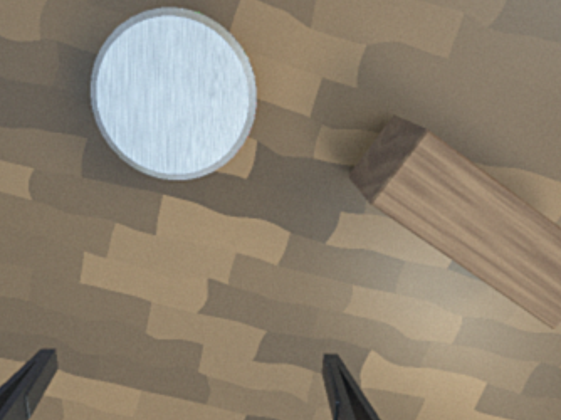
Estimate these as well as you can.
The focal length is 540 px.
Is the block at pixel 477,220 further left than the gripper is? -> no
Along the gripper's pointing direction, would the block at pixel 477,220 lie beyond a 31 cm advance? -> no
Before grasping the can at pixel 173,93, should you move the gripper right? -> no
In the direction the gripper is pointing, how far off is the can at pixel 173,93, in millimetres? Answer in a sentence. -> Along the gripper's pointing direction, the can at pixel 173,93 lies ahead of the fingertips by 181 mm.
